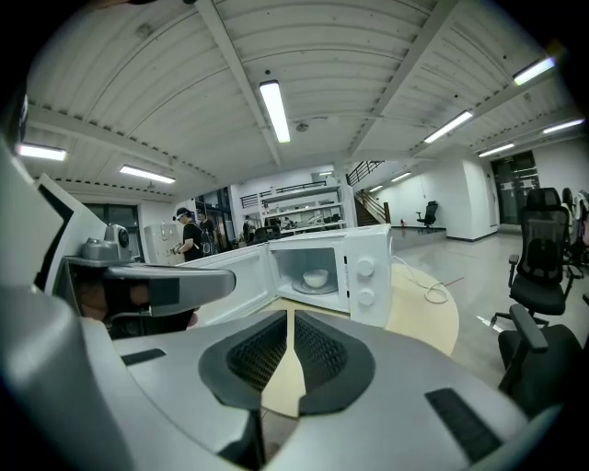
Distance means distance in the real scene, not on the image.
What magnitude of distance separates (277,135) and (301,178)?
11.238 feet

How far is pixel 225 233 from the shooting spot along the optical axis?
5237 mm

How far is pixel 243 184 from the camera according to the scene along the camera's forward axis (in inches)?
204.79

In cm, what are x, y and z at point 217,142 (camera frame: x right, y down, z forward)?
(-138.1, -184.5, 210.7)

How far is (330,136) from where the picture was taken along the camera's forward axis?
2572 mm

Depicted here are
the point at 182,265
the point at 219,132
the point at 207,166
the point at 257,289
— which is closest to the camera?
the point at 182,265

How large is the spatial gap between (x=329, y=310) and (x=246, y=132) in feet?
9.40

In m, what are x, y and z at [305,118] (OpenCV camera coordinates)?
(0.221, -1.995, 1.833)

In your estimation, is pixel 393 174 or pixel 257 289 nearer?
pixel 257 289

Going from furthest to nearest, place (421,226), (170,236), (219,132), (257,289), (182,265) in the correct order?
(421,226)
(170,236)
(219,132)
(257,289)
(182,265)

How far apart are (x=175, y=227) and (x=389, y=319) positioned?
16.321 feet

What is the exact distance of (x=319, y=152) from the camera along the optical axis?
3.23 m

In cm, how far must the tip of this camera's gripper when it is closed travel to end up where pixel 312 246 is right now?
33.1

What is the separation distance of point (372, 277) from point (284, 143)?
3270mm

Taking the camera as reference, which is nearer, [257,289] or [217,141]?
[257,289]

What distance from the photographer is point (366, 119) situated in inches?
77.55

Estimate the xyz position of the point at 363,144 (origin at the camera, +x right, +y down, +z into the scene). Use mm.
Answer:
(1840, -2434, 2896)

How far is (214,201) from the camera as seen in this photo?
511.2 centimetres

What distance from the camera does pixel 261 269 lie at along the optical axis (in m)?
0.55

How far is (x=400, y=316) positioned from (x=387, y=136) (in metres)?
3.97

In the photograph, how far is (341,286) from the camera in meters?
0.39

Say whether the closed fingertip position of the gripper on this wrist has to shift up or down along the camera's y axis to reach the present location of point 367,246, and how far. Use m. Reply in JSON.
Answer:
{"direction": "up", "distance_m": 0.041}

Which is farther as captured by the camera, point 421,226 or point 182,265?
point 421,226

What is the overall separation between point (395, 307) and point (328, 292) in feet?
0.78

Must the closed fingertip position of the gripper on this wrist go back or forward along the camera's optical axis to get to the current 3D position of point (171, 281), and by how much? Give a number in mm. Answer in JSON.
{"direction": "back", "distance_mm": 29}

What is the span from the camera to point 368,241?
0.936 ft

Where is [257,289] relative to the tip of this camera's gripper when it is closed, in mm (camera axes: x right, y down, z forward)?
(-129, 141, 423)
